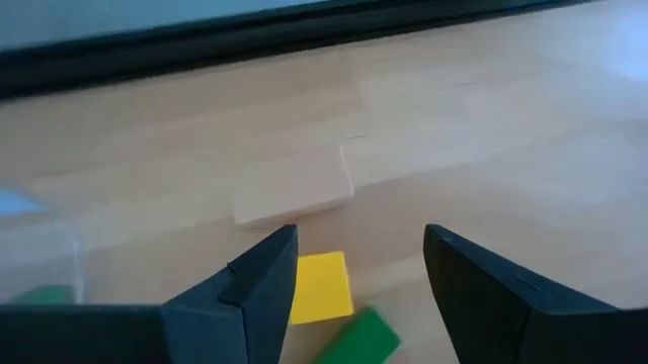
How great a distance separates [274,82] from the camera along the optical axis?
0.21 m

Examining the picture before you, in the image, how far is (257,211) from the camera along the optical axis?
0.17m

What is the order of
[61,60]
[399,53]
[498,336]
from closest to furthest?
[498,336], [61,60], [399,53]

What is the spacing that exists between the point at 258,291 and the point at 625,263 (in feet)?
0.81

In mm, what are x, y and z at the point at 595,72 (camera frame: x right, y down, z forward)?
(200, -84, 241)

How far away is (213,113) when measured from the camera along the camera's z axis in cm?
19.5

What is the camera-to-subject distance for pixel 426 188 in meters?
0.20

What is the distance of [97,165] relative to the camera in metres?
0.18

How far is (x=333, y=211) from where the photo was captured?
0.629ft

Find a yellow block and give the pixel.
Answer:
(320, 285)

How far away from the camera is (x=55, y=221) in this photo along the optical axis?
0.17 metres

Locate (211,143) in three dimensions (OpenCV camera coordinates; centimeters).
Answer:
(-6.8, -2.5, 19.1)

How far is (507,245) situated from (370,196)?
9.1 centimetres

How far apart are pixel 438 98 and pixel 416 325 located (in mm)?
144

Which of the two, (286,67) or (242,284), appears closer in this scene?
(242,284)

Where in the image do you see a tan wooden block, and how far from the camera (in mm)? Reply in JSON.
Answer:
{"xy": [294, 188], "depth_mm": 167}

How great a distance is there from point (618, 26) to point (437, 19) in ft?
0.49

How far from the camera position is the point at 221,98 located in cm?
19.8
